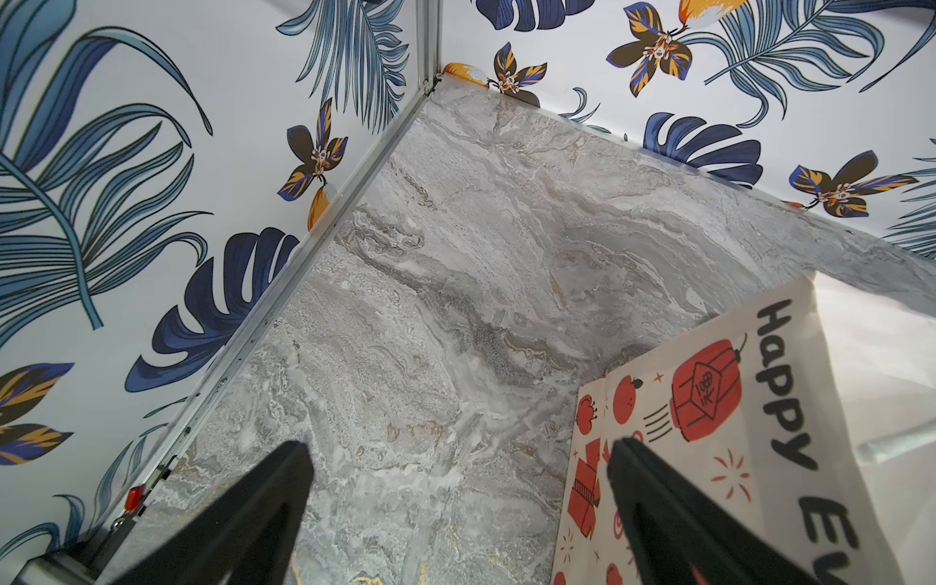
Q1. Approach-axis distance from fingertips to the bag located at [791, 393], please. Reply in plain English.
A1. Along where the gripper points, the separation between its tips and the bag is 0.039 m.

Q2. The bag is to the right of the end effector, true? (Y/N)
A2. Y

